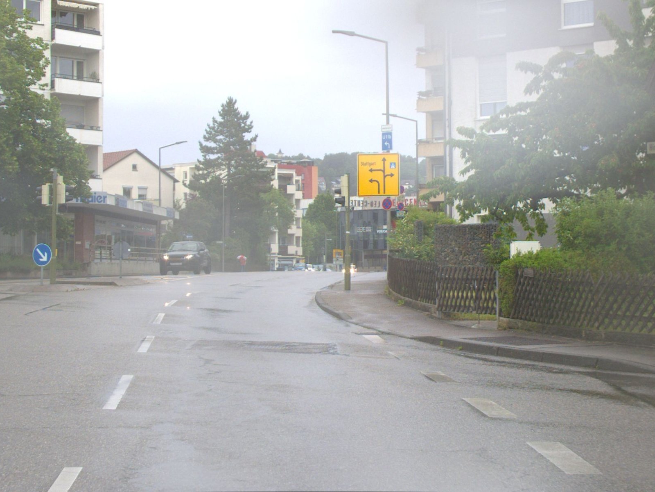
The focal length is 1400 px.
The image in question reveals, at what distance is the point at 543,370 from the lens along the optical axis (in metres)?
16.8

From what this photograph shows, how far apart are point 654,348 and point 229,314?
32.0ft

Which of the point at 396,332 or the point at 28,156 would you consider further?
the point at 28,156

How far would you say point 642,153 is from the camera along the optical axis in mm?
26925

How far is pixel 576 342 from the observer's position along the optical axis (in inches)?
762

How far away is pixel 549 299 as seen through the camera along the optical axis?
2120 cm

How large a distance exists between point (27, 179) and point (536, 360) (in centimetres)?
4605

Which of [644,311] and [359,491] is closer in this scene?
[359,491]

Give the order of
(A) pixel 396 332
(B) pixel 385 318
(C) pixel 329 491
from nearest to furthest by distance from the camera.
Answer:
(C) pixel 329 491
(A) pixel 396 332
(B) pixel 385 318

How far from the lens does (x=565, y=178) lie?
3050cm

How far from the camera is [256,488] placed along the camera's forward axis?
28.0 ft

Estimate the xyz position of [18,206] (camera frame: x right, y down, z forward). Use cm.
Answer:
(-1388, -175, 6274)

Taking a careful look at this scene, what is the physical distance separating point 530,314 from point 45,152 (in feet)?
140

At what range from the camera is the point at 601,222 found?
21821 millimetres

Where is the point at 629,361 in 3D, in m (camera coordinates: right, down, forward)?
(3.63, 1.38, 16.89)

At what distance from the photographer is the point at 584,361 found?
57.2 ft

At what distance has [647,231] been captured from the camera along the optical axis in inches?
868

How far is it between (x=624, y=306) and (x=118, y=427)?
10208 mm

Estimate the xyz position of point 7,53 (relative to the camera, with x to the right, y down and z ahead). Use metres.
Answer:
(-14.08, -8.43, 61.59)

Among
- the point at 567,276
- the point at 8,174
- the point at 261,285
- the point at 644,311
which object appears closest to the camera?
the point at 644,311

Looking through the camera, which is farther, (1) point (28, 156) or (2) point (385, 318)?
(1) point (28, 156)

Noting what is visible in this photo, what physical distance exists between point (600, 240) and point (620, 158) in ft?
15.3

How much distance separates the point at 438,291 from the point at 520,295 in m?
4.68
